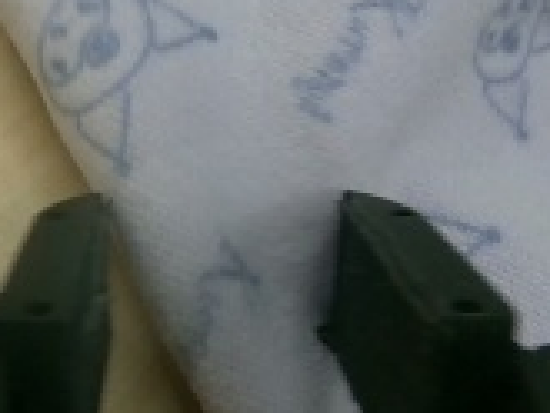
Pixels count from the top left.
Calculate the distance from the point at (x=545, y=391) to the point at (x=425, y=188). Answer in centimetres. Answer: 5.8 centimetres
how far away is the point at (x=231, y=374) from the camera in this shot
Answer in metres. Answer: 0.094 metres
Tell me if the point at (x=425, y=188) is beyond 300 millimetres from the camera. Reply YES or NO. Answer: NO
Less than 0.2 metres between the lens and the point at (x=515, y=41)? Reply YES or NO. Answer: YES
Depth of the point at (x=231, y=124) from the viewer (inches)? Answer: 3.9 inches
